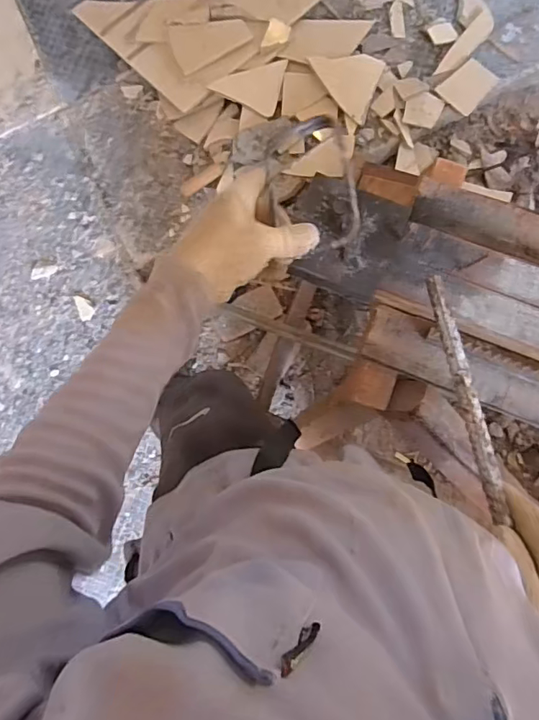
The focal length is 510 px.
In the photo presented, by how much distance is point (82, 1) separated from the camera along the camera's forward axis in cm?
139.4

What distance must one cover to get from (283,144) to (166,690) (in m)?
1.31

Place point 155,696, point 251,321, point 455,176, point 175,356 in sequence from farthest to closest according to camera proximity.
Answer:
point 251,321
point 455,176
point 175,356
point 155,696

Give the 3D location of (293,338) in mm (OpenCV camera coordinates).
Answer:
(56, -51, 1126)

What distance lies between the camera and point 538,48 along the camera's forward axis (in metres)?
1.22

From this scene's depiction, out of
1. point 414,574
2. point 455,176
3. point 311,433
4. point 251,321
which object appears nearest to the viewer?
point 414,574

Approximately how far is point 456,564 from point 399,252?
28.5cm

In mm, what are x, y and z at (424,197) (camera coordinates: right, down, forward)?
(161, -170, 508)

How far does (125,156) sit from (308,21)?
603mm

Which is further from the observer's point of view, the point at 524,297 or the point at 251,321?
the point at 251,321

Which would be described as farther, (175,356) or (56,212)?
(56,212)

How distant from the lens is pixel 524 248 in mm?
492

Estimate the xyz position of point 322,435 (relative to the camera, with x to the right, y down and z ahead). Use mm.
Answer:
(85, 114, 805)

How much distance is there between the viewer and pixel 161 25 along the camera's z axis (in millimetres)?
1283

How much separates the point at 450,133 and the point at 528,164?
22.3 cm

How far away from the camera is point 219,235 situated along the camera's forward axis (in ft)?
1.35

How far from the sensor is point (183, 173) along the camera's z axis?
4.306ft

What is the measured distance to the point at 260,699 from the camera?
180 millimetres

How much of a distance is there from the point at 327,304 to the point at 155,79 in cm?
72.8

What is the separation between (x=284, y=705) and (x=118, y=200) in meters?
1.33

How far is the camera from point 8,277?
1347mm

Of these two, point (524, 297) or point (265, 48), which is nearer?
point (524, 297)

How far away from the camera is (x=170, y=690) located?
18.0 centimetres
